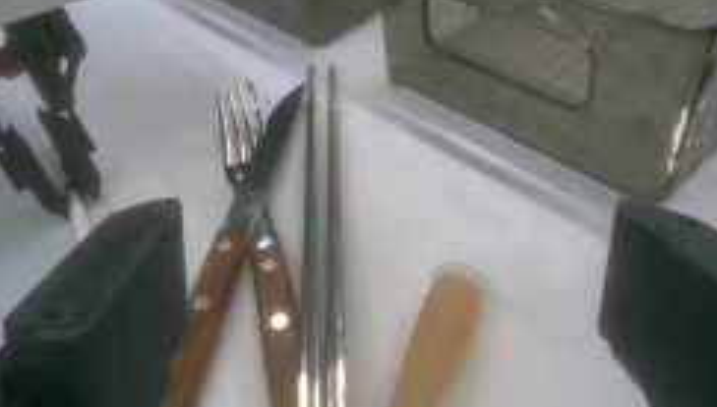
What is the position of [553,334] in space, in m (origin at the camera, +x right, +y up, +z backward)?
(0.065, -0.044, -0.217)

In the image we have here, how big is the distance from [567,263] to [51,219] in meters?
0.220

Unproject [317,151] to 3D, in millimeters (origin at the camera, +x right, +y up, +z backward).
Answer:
(-19, 24, -297)

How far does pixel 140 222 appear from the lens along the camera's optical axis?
0.087 meters

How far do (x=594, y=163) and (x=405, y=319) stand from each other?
101 mm

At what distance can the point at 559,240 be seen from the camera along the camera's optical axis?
9.70 inches

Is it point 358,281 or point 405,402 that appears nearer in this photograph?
point 405,402

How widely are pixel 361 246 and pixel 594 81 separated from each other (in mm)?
107

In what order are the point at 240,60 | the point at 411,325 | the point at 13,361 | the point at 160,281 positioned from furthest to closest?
the point at 240,60, the point at 411,325, the point at 160,281, the point at 13,361

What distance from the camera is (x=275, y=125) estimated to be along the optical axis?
0.306m

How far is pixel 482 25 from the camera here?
0.354 m

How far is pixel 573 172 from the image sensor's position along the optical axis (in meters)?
0.272

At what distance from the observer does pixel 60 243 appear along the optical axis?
27.1 centimetres

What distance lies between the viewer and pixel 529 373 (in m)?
0.208

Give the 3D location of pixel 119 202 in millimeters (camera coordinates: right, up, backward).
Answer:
(-109, 1, -287)

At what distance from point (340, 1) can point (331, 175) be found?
12.9cm

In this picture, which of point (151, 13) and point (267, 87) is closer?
point (267, 87)

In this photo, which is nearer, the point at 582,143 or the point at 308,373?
the point at 308,373

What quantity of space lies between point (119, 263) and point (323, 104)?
25.8cm

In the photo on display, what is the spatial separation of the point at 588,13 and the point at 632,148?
54 millimetres

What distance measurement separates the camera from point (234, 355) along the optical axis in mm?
221

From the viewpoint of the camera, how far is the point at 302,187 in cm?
28.4

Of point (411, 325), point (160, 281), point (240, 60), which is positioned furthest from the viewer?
point (240, 60)
